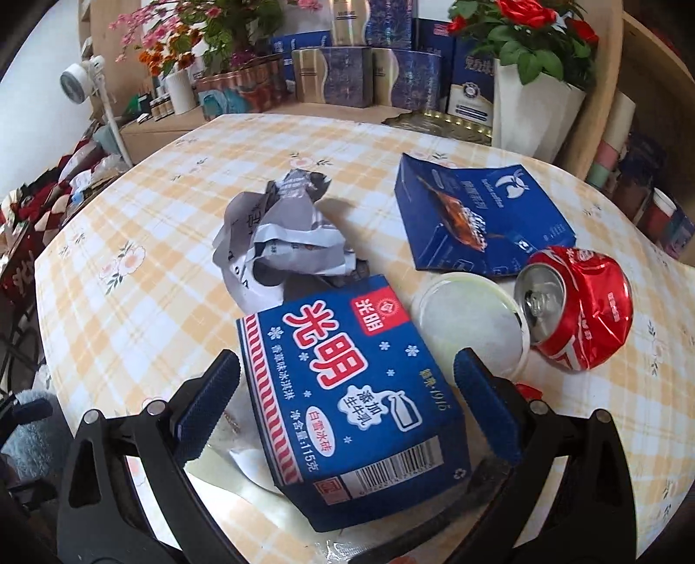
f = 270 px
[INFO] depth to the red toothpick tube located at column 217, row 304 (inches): red toothpick tube not found
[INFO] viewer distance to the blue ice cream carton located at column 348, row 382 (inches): 4.1
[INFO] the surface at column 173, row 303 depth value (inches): 6.9
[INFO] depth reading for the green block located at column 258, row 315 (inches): green block not visible
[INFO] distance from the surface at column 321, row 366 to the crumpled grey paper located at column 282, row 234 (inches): 2.5
